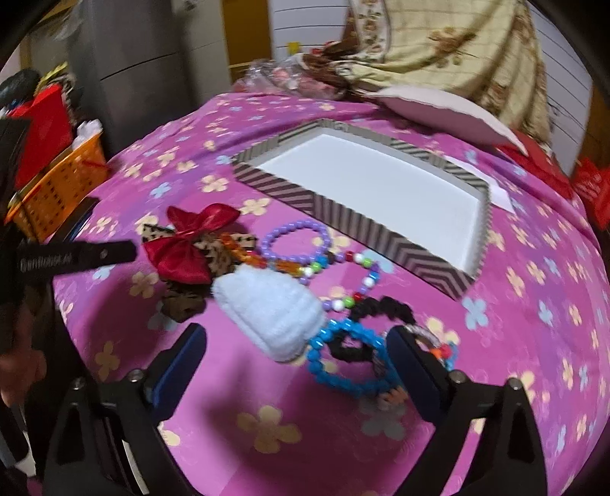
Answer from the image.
* **the surface at (432, 367) depth value (inches):** 2.8
* **point-to-point distance the surface at (178, 92)–the surface at (262, 460) (inches):** 65.2
* **camera-to-surface at (180, 94) distance (inches):** 41.6
* **range the surface at (411, 352) to the surface at (270, 413) (inches):** 4.4
